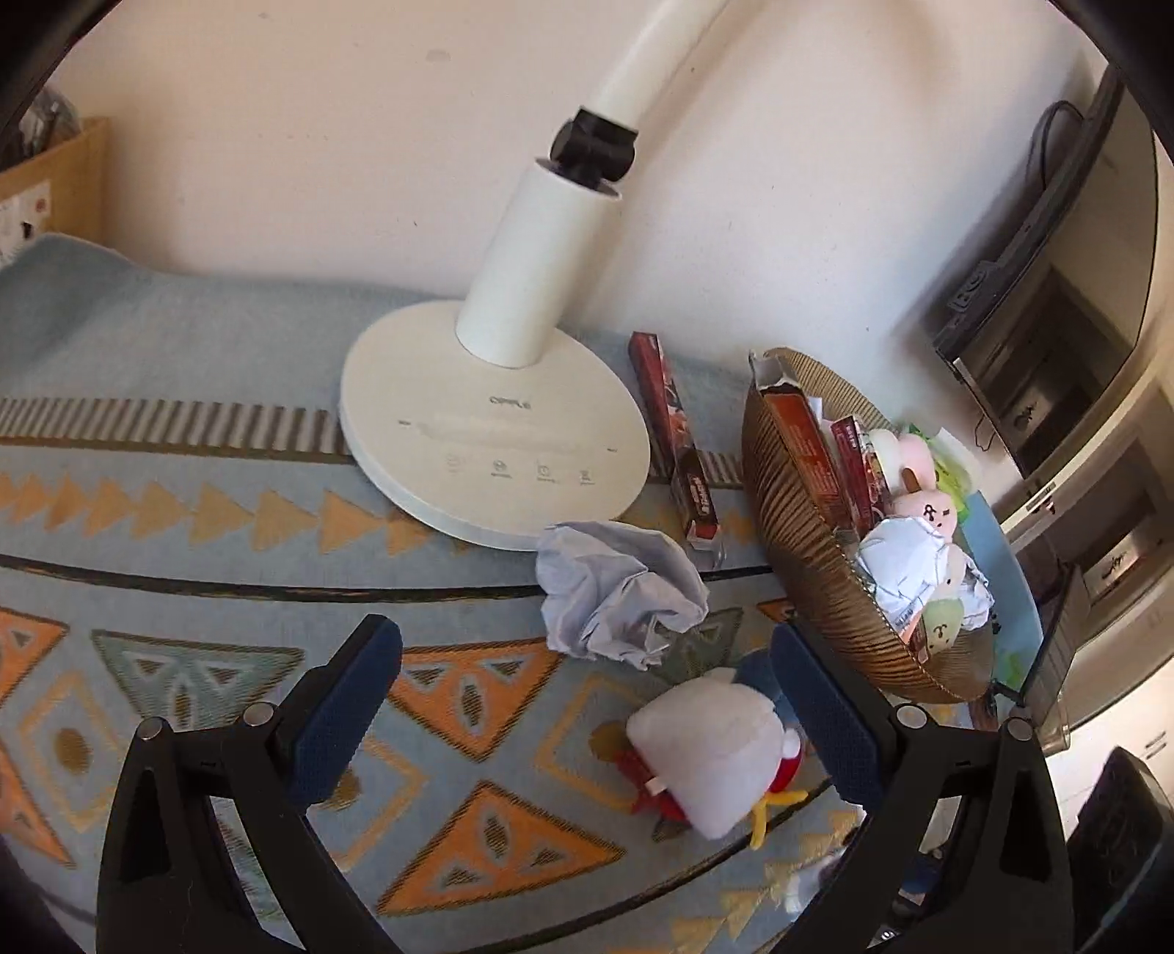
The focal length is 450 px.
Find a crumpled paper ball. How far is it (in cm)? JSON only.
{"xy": [621, 591], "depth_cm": 13.3}
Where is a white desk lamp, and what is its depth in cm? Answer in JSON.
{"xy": [492, 434], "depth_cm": 18.8}
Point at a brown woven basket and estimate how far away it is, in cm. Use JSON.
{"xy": [815, 588], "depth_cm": 17.5}
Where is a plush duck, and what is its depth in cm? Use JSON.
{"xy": [709, 756], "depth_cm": 12.0}
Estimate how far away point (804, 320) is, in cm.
34.1
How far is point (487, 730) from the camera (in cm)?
13.0
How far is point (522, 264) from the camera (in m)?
0.18
